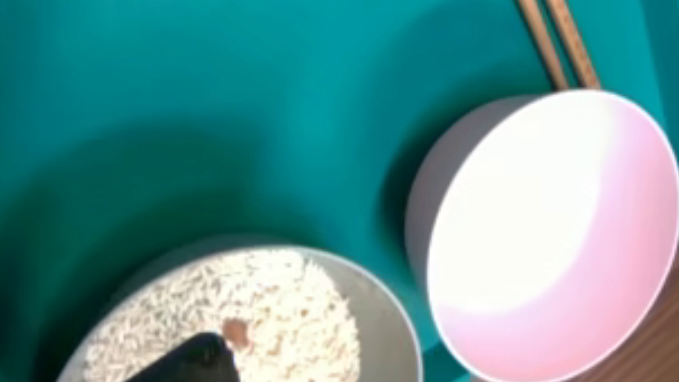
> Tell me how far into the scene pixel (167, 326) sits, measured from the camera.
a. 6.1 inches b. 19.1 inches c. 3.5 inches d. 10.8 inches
d.
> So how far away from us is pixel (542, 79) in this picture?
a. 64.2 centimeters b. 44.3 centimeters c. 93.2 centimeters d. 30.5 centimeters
d.
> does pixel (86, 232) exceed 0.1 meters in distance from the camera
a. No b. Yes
b.
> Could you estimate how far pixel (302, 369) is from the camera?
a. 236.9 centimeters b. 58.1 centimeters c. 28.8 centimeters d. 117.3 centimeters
c.
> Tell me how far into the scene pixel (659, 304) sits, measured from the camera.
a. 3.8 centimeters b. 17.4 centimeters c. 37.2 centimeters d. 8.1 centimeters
c.
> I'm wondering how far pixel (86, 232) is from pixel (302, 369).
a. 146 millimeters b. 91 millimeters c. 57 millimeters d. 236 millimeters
b.
